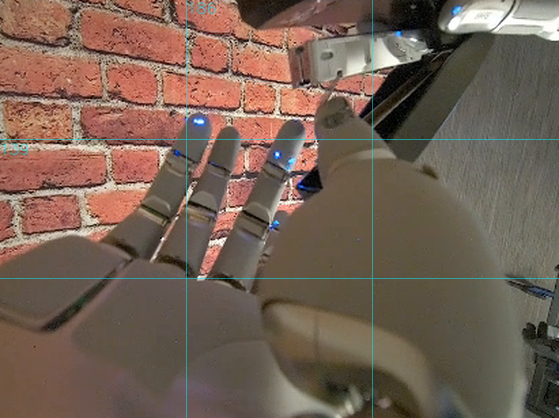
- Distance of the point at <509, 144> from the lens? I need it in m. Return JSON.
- {"result_m": 1.67}
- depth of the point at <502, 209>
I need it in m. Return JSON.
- {"result_m": 1.72}
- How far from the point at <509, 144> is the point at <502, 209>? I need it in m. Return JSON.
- {"result_m": 0.31}
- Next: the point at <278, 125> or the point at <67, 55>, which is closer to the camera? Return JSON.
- {"result": "point at <67, 55>"}
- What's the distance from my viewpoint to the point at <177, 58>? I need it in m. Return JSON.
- {"result_m": 0.55}
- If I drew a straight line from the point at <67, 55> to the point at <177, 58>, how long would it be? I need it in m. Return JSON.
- {"result_m": 0.18}
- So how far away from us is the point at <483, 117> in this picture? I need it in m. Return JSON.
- {"result_m": 1.72}
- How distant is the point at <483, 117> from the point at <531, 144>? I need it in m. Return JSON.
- {"result_m": 0.24}
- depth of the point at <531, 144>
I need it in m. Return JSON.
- {"result_m": 1.61}
